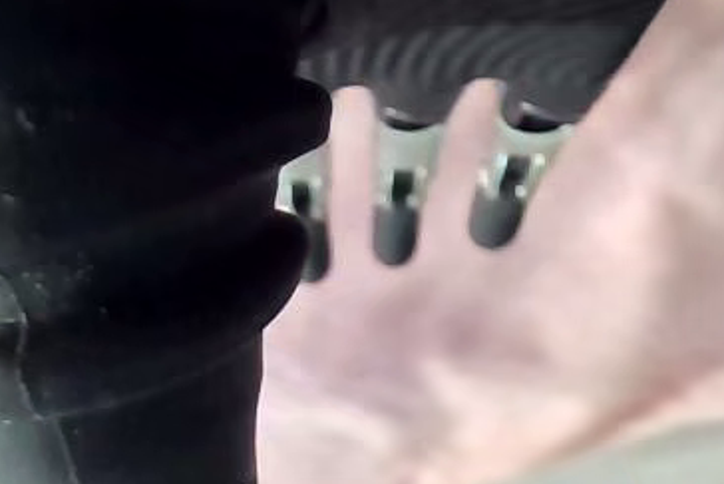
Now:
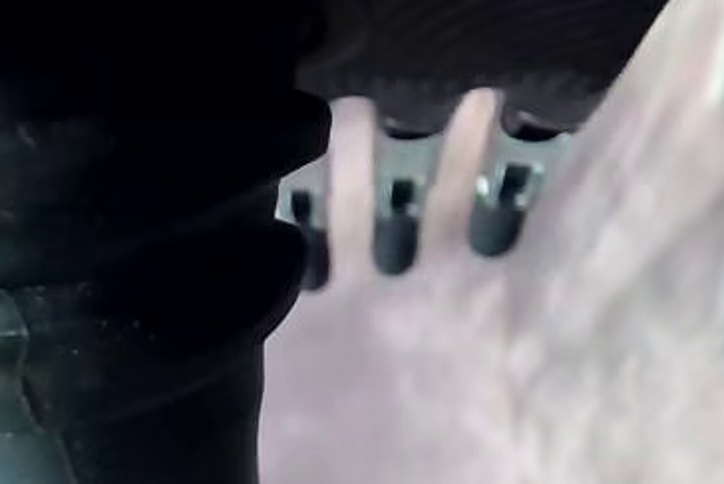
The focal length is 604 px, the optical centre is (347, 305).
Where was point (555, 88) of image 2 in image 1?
on the gripper
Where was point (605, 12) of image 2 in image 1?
on the gripper
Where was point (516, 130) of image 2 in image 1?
on the gripper
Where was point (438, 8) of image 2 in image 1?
on the gripper
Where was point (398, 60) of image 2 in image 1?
on the gripper
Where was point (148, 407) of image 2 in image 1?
on the gripper
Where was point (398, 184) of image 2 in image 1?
on the gripper
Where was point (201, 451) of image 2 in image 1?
on the gripper
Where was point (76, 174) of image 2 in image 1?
on the gripper
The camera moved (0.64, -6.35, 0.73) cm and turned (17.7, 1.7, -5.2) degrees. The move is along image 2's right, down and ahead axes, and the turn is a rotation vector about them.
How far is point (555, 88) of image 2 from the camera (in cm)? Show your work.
In image 1: it moves with the camera, so can't triangulate
Estimated depth ~ 10.1 cm
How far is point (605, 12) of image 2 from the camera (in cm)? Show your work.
In image 1: it moves with the camera, so can't triangulate
Estimated depth ~ 8.1 cm
